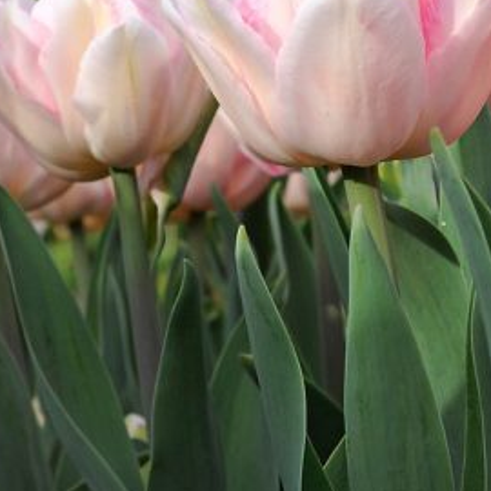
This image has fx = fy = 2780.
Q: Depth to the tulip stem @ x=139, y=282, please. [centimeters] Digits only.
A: 83.1
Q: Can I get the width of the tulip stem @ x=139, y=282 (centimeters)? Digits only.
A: 0.9
